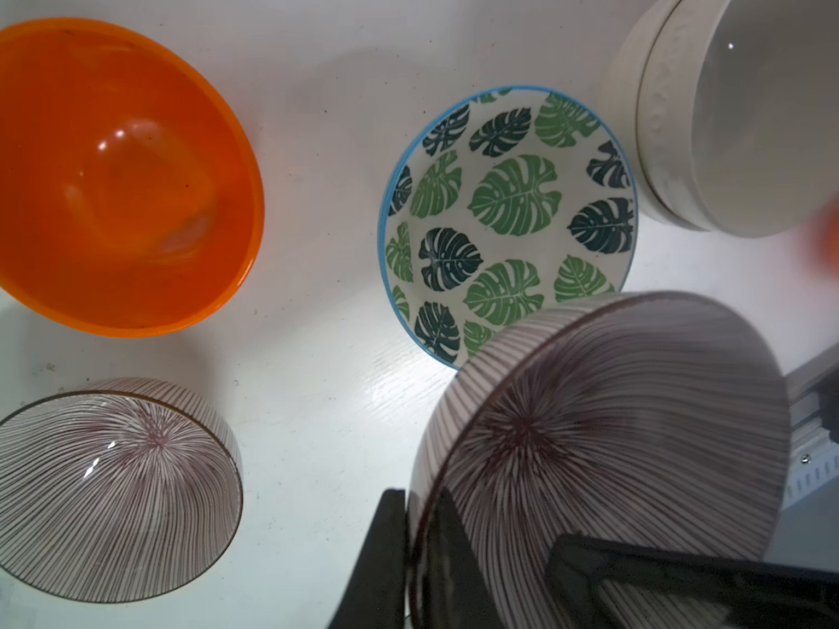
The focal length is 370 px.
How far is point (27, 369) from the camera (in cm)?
20.9
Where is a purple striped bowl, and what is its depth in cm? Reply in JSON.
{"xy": [105, 475], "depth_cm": 20.8}
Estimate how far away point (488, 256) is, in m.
0.21
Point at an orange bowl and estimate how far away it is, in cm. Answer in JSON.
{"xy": [98, 176], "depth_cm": 17.7}
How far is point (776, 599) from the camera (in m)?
0.09
